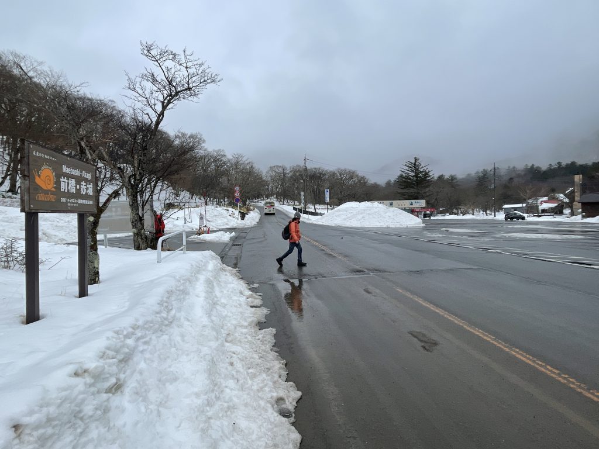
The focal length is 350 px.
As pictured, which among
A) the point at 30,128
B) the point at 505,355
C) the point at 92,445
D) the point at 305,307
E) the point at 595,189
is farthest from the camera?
the point at 595,189

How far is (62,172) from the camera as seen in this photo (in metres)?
4.35

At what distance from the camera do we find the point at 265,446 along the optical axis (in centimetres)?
282

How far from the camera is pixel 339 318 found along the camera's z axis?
6062 mm

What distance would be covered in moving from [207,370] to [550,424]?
322cm

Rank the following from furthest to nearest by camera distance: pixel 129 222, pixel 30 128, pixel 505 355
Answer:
pixel 30 128
pixel 129 222
pixel 505 355

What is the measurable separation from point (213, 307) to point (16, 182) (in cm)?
4518

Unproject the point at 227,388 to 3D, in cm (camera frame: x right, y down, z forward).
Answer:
(-73, 166, 354)

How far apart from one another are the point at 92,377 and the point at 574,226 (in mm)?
39101

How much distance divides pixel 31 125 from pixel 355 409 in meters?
34.9

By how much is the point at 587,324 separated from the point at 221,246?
15.0 m

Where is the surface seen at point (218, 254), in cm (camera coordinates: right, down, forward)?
(-341, 124, 1473)

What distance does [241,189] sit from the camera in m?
70.1

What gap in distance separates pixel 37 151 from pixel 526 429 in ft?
18.0

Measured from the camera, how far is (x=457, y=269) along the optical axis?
1014 centimetres

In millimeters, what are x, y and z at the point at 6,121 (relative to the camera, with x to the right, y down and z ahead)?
(-22453, -7857, 26781)

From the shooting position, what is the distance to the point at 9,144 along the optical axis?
32.7 meters

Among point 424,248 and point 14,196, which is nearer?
point 424,248

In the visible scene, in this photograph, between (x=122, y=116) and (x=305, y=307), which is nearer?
(x=305, y=307)

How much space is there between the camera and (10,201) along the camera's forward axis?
2962 cm

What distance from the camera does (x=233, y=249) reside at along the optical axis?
1628 centimetres

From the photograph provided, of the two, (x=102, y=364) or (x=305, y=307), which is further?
(x=305, y=307)

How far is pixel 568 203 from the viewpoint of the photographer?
210 feet
